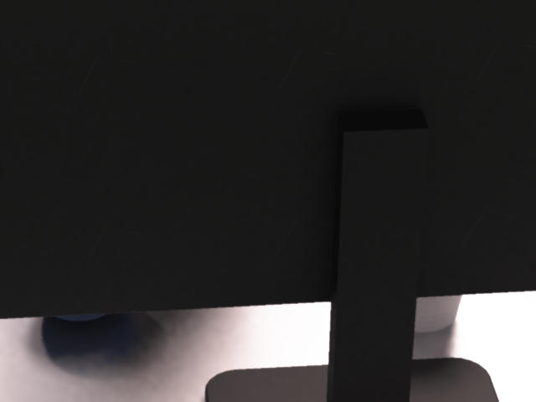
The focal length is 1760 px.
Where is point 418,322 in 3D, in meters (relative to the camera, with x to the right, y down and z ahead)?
(0.120, 0.097, 1.403)

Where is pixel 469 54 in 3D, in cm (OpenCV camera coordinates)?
(12.9, -9.4, 112.7)

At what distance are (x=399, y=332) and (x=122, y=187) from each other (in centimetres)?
21.7

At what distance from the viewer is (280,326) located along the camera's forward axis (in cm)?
141.4

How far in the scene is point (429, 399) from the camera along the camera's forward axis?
1320mm

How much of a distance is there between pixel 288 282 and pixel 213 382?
16.2 cm

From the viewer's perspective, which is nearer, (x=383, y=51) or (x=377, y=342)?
(x=383, y=51)

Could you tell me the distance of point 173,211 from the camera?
1165mm

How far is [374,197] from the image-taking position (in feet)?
3.76

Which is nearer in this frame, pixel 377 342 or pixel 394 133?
pixel 394 133

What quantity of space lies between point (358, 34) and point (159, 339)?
0.39m

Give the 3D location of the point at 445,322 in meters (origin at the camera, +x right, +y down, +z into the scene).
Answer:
(0.143, 0.098, 1.412)

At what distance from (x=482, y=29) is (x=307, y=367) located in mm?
349

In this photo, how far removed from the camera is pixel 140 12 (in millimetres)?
1086

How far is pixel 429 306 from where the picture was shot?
139.2cm

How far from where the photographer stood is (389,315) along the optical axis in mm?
1196

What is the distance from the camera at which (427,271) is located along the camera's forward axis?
1213 millimetres

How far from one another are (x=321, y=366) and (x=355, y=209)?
0.24 meters

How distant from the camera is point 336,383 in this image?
1.22 meters

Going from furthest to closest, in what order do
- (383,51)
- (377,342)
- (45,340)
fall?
(45,340) → (377,342) → (383,51)

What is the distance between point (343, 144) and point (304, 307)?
0.34 metres

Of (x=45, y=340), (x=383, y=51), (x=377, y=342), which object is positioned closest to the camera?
(x=383, y=51)
